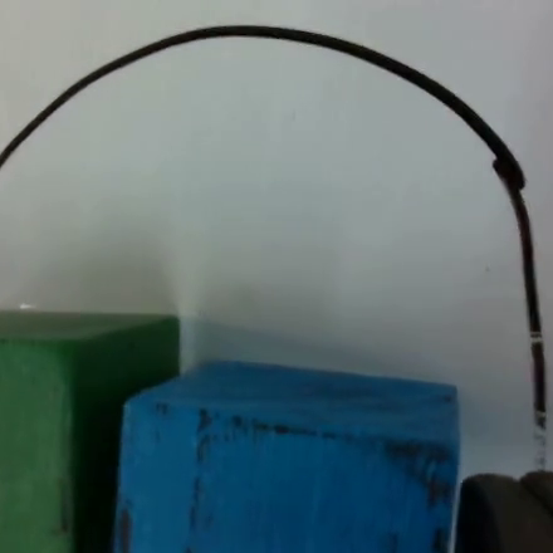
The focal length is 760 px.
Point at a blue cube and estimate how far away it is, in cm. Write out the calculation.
Pixel: (280, 484)
Edges: (120, 483), (455, 483)
Apparent size = 455 - 120 = 335 px
True size ≈ 4.7 cm
Distance from the camera = focal length × true size / apparent size = 760 × 4.7 / 335 = 10.7 cm
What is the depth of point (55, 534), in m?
0.119
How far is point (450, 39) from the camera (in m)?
0.145
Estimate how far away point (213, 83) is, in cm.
15.9
